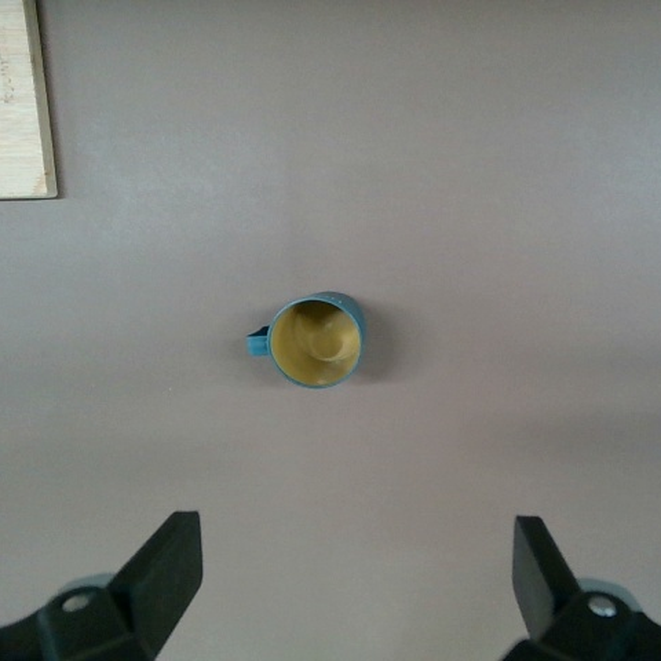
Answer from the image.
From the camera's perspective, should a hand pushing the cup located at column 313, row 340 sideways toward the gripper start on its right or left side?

left

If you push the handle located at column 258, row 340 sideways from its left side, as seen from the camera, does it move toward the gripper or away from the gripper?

toward the gripper

